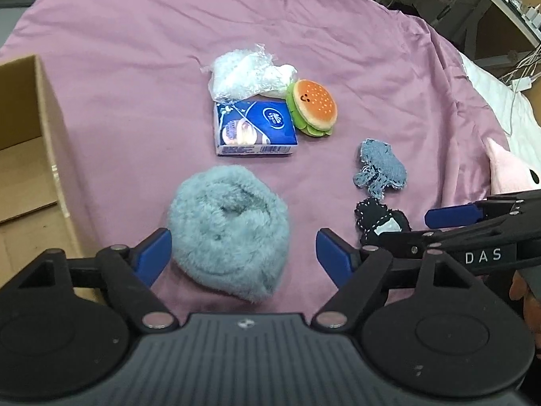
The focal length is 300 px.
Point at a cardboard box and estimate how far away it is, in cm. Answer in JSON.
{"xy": [5, 188], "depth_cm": 18.9}
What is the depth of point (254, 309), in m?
0.207
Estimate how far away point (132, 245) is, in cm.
21.3
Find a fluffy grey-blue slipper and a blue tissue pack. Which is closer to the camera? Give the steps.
Fluffy grey-blue slipper: pixel (229, 228), depth: about 18.3 cm
Blue tissue pack: pixel (249, 127), depth: about 26.6 cm
Comparison: 18.3 < 26.6
Answer: fluffy grey-blue slipper
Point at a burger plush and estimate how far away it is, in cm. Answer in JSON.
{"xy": [311, 104], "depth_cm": 28.3}
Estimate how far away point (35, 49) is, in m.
0.275
